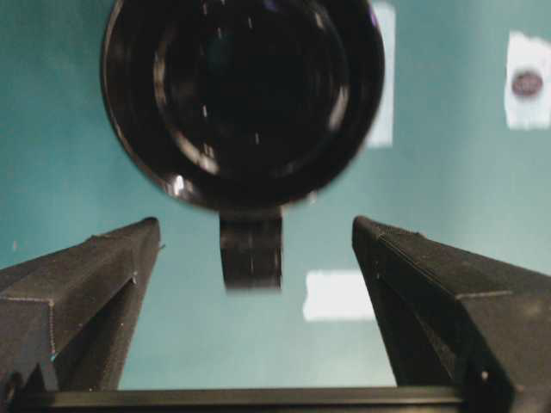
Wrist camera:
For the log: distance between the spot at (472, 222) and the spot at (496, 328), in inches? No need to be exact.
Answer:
5 in
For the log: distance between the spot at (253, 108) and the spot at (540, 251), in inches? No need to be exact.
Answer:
5 in
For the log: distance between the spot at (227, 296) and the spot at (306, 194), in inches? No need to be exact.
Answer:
3 in
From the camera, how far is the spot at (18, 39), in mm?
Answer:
203 mm
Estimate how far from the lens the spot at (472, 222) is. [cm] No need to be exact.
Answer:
21 cm
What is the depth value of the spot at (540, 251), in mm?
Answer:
210 mm
